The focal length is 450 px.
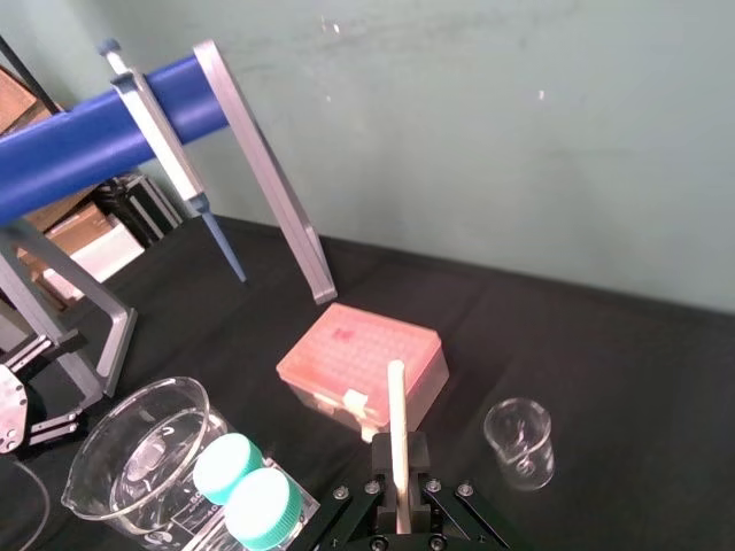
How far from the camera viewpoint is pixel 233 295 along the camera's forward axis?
59.8cm

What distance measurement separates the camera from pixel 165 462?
0.286 meters

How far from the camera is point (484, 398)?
0.357 meters

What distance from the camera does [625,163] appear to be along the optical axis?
0.592m

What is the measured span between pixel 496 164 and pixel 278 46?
0.460m

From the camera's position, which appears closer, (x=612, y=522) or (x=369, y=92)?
(x=612, y=522)

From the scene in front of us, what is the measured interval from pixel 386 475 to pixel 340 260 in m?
0.437

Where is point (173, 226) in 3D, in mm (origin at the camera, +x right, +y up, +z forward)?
(-739, 209, 1680)

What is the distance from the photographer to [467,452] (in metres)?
0.329

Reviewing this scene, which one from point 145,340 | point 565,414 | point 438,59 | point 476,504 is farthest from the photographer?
point 438,59

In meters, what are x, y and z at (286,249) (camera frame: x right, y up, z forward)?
(-0.121, 0.047, 0.641)

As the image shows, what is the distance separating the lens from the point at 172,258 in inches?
29.26

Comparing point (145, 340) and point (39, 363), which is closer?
point (39, 363)

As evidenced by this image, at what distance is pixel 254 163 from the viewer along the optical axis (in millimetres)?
450

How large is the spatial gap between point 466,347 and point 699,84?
0.394 meters

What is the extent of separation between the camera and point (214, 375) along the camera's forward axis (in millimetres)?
487

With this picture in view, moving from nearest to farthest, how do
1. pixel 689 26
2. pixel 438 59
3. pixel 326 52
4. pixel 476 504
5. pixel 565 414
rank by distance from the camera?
pixel 476 504, pixel 565 414, pixel 689 26, pixel 438 59, pixel 326 52

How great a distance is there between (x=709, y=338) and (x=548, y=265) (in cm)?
47.2

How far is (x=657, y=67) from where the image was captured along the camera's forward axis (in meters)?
0.499

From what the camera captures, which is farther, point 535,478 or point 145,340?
point 145,340

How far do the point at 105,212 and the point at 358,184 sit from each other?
1244 mm

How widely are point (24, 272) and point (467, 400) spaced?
1.491 feet

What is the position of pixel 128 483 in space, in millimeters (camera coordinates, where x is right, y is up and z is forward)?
(-157, -129, 288)
